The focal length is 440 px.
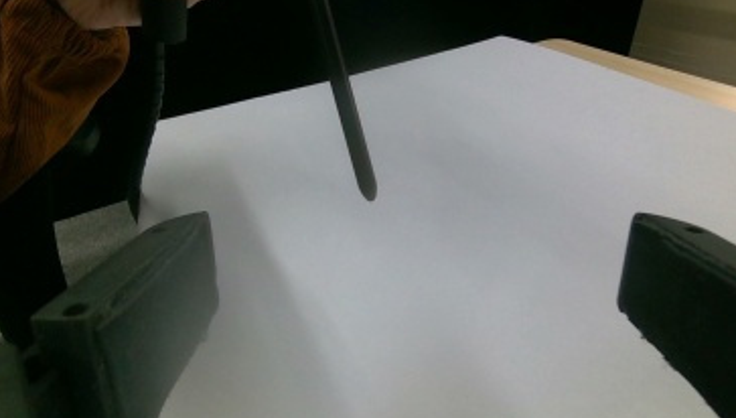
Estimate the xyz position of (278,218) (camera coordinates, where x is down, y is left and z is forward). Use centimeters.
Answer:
(0.7, 6.7, 33.3)

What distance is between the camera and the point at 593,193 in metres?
0.31

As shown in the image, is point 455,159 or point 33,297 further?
point 33,297

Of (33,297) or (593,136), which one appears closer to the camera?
(593,136)

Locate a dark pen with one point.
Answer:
(343, 100)

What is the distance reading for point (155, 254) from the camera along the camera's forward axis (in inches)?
2.63

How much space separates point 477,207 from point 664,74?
368 mm

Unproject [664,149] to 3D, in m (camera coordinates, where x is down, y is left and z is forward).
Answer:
(-0.047, -0.234, 0.339)

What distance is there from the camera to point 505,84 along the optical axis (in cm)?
48.3

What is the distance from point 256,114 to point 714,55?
1.48 meters

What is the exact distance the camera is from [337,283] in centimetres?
27.0

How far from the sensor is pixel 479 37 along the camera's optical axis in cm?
99.8

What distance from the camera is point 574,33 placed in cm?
112.0

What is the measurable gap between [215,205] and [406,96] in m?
0.25

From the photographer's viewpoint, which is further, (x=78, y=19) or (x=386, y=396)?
(x=78, y=19)

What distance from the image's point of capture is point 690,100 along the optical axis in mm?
398

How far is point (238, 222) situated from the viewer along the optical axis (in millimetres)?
337

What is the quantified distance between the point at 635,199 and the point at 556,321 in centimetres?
12.7
